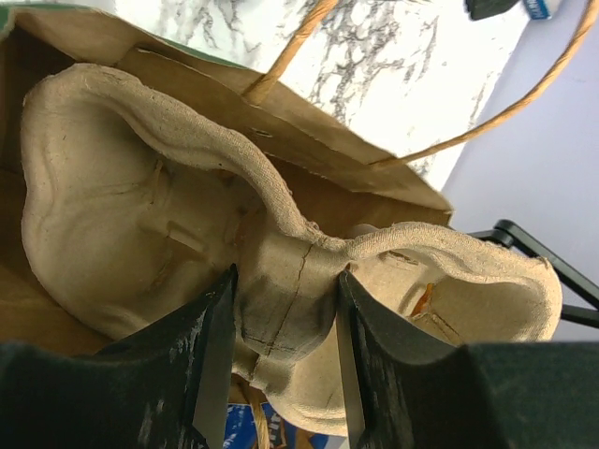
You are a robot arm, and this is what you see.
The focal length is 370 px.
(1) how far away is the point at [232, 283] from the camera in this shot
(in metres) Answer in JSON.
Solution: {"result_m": 0.127}
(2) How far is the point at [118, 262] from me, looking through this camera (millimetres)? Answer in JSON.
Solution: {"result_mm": 154}
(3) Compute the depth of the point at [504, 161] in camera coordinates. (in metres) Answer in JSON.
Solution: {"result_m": 0.629}
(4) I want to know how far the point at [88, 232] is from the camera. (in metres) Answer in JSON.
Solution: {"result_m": 0.147}
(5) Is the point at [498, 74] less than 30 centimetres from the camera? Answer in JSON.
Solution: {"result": false}
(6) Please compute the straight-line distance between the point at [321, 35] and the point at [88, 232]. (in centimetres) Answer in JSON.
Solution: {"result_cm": 36.8}
